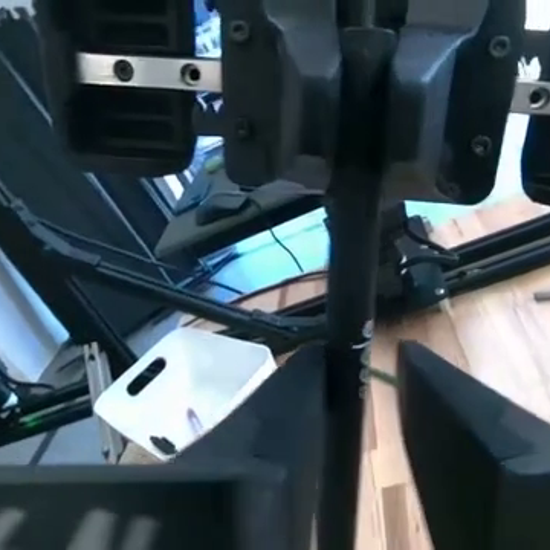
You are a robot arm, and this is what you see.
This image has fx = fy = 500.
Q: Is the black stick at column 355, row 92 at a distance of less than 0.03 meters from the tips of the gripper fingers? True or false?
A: false
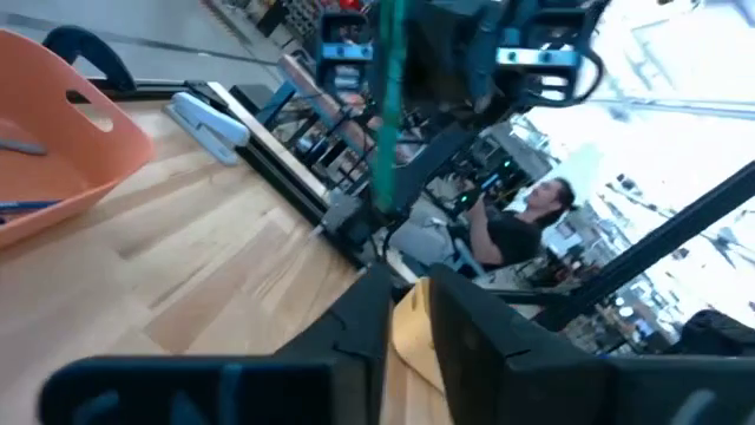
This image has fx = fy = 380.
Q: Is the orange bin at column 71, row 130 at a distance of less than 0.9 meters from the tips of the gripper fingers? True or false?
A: true
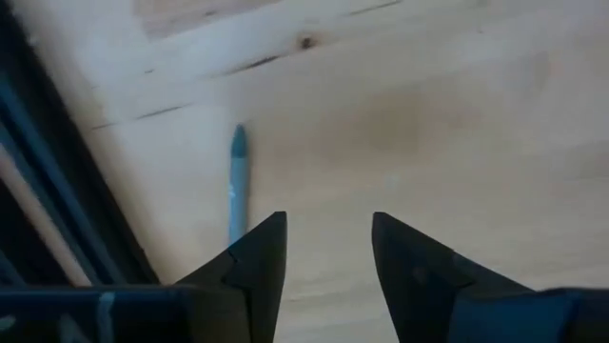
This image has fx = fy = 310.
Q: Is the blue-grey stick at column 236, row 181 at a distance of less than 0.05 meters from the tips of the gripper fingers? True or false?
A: false
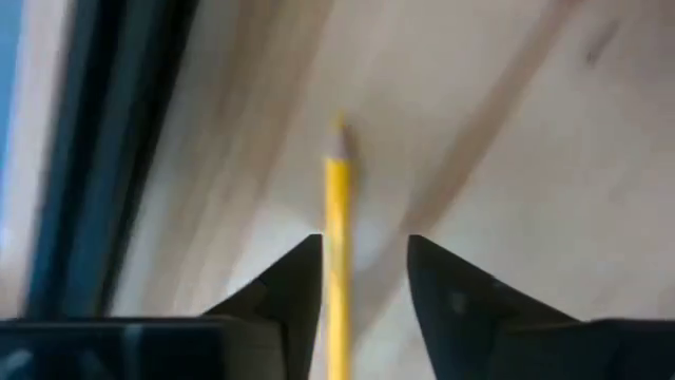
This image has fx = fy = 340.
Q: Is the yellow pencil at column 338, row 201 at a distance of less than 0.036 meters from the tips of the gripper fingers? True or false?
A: true
